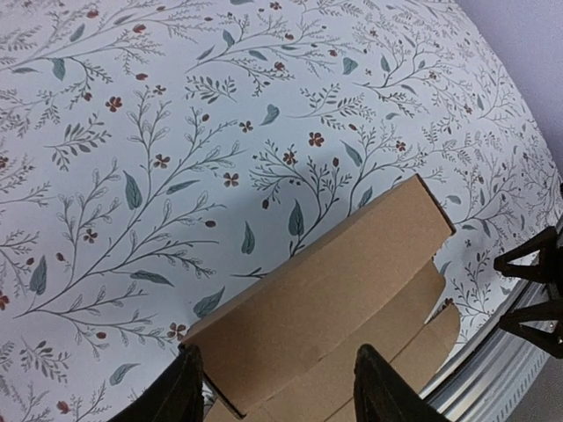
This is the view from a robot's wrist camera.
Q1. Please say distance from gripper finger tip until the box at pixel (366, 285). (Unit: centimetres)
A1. 8.1 cm.

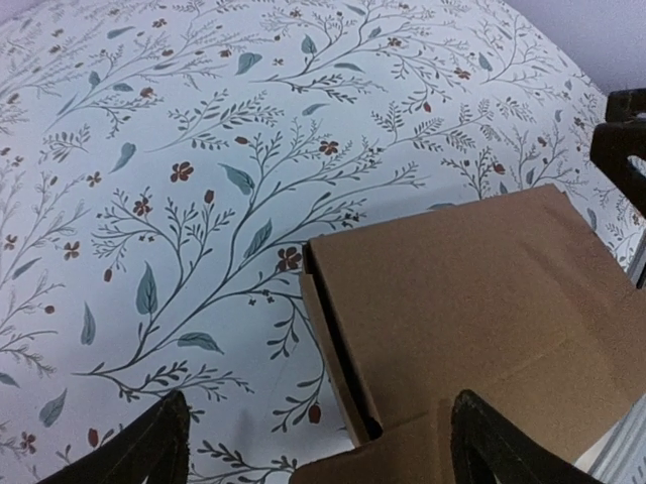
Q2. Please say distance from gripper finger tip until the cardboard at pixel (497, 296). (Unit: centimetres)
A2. 9.6 cm.

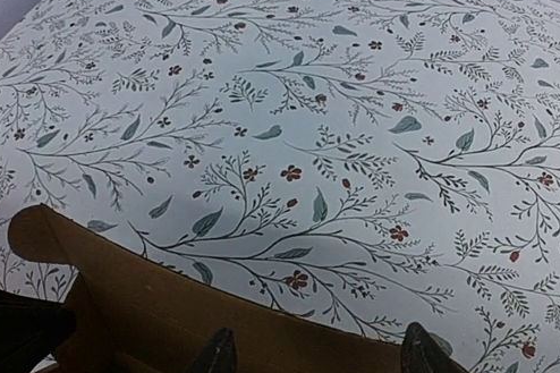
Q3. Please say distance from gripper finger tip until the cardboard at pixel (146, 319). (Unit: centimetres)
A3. 12.2 cm.

